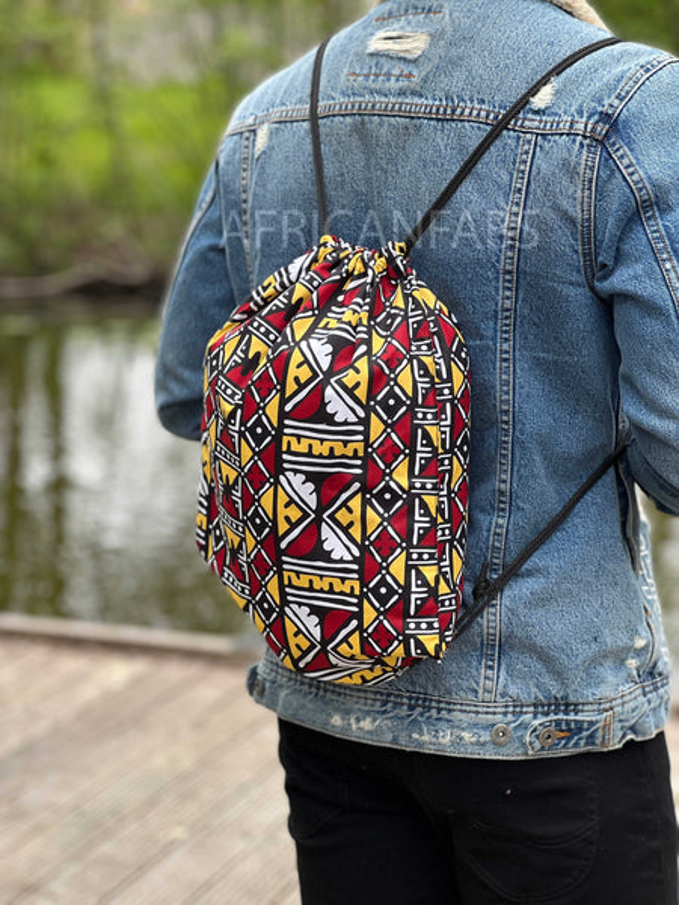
What's the z-distance of the jacket sleeve near (192, 317) from the camera? Report lengths in feet. Just the number. -> 4.9
From where this photo was taken, how far away is the jeans pocket near (533, 836)? Report lengths in feet. Just the number. -> 4.1
Work out how far the jacket seam near (504, 403) is from the camera's viewpoint. Report lengths in feet. Just the number. -> 4.2
